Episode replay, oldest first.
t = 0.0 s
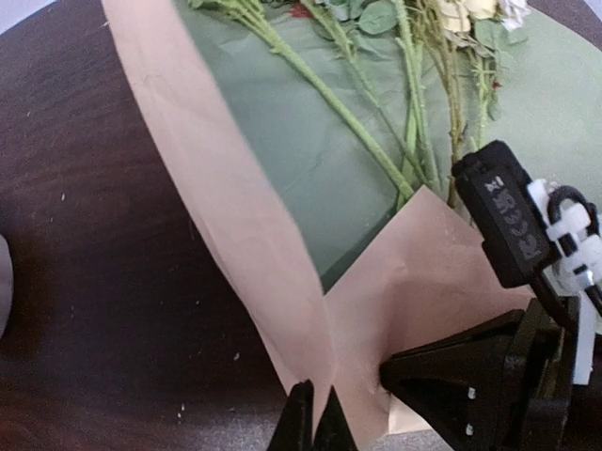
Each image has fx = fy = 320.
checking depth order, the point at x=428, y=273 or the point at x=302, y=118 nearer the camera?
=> The point at x=428, y=273, I think.
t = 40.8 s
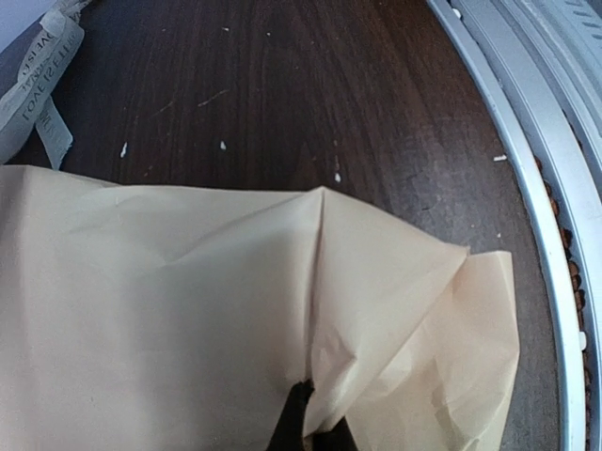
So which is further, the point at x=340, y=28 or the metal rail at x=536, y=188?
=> The point at x=340, y=28 is further.
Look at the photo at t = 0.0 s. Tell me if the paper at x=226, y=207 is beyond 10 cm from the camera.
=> yep
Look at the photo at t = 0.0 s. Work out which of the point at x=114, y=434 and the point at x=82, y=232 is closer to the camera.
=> The point at x=114, y=434 is nearer the lens.
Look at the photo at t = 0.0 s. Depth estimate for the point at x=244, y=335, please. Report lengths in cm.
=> It's about 18.1 cm away.
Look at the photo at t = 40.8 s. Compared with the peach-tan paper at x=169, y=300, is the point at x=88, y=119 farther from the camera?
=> yep
